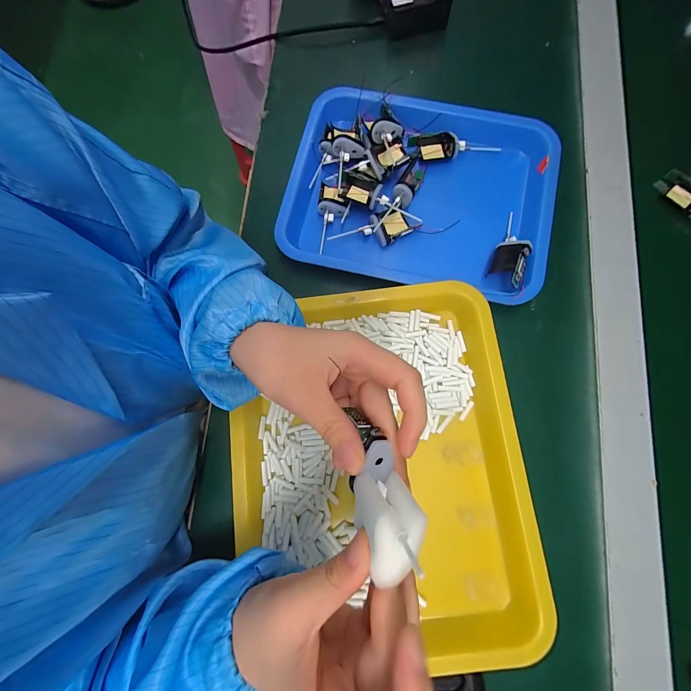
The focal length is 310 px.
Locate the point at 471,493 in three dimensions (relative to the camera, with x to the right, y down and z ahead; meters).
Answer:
(0.121, 0.143, 0.295)

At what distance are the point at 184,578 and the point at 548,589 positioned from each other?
11.79 inches

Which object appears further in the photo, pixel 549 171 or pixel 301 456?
pixel 549 171

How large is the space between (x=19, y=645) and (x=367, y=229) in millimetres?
375

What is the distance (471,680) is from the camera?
266 mm

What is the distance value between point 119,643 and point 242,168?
1284 mm

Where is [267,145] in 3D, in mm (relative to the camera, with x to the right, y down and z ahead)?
(-101, -259, 396)

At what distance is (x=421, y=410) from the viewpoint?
0.154 meters

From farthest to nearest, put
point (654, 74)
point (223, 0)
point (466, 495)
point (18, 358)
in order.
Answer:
point (223, 0), point (654, 74), point (466, 495), point (18, 358)

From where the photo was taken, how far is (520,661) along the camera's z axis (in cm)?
24.3

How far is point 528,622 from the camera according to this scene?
25.1 cm

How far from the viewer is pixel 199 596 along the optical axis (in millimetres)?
190

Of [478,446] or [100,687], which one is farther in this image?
[478,446]

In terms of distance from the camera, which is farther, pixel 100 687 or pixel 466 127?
pixel 466 127

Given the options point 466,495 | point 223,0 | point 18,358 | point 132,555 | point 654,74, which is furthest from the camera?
point 223,0

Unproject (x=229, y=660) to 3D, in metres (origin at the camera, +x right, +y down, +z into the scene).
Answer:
(-0.061, 0.167, 0.162)

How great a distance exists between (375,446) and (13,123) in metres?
0.247

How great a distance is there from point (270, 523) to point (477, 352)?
0.262 meters

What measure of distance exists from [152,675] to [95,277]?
0.225 m

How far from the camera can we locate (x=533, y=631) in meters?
0.248

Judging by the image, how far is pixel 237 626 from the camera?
16.8 centimetres

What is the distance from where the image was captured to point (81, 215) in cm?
18.5

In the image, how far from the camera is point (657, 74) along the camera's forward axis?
0.527m
